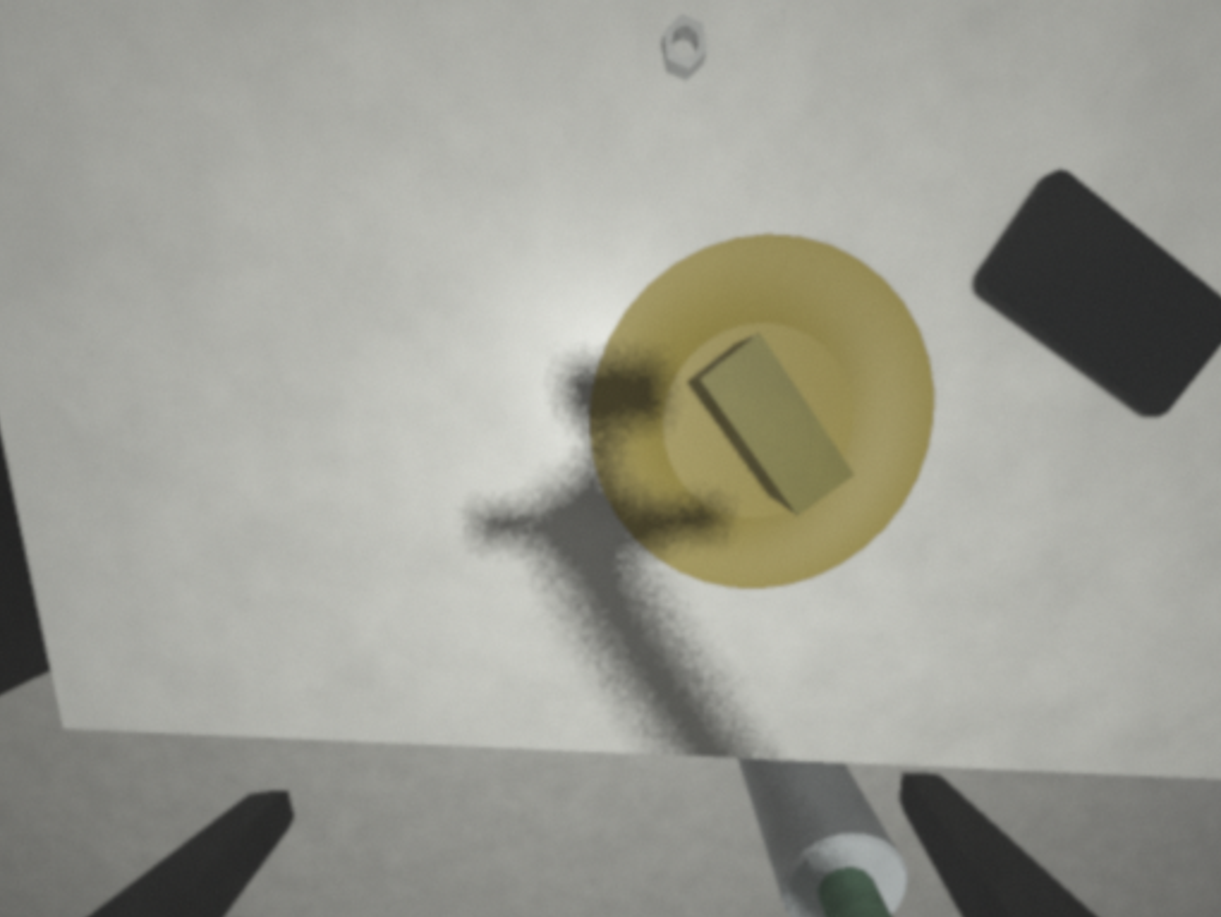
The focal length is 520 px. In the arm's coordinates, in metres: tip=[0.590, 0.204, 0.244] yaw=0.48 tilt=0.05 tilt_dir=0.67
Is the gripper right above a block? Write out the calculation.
Block: at (772, 424)
Going straight down, the gripper lands at: (614, 498)
Error right in the picture ≈ 0.078 m
Error up in the picture ≈ 0.041 m
Picture right, in the arm's axes = (cos(yaw), sin(yaw)) = (cos(0.48), sin(0.48)) = (0.887, 0.462)
Picture up, in the arm's axes = (-sin(yaw), cos(yaw)) = (-0.462, 0.887)
Move = error right · picture right + error up · picture up = 0.078 · (0.887, 0.462) + 0.041 · (-0.462, 0.887) = (0.050, 0.072) m
New position = tip + move = (0.590, 0.204) + (0.050, 0.072) = (0.640, 0.276) m
Length of the move = √(0.050² + 0.072²) = 0.088 m
Lined up (within 0.02 m)? 0.088 ≥ 0.02, so no
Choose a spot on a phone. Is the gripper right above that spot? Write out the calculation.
Phone: at (1104, 295)
Going straight down, the gripper lands at: (614, 498)
Error right in the picture ≈ 0.274 m
Error up in the picture ≈ 0.100 m
Picture right, in the arm's axes = (cos(yaw), sin(yaw)) = (cos(0.48), sin(0.48)) = (0.887, 0.462)
Picture up, in the arm's axes = (-sin(yaw), cos(yaw)) = (-0.462, 0.887)
Move = error right · picture right + error up · picture up = 0.274 · (0.887, 0.462) + 0.100 · (-0.462, 0.887) = (0.197, 0.215) m
New position = tip + move = (0.590, 0.204) + (0.197, 0.215) = (0.787, 0.419) m
Length of the move = √(0.197² + 0.215²) = 0.292 m
Lined up (within 0.02 m)? 0.292 ≥ 0.02, so no
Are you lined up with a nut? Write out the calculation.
Nut: at (690, 34)
Going straight down, the gripper lands at: (614, 498)
Error right in the picture ≈ 0.048 m
Error up in the picture ≈ 0.224 m
Picture right, in the arm's axes = (cos(yaw), sin(yaw)) = (cos(0.48), sin(0.48)) = (0.887, 0.462)
Picture up, in the arm's axes = (-sin(yaw), cos(yaw)) = (-0.462, 0.887)
Move = error right · picture right + error up · picture up = 0.048 · (0.887, 0.462) + 0.224 · (-0.462, 0.887) = (-0.061, 0.221) m
New position = tip + move = (0.590, 0.204) + (-0.061, 0.221) = (0.529, 0.425) m
Length of the move = √((-0.061)² + 0.221²) = 0.229 m
Lined up (within 0.02 m)? 0.229 ≥ 0.02, so no
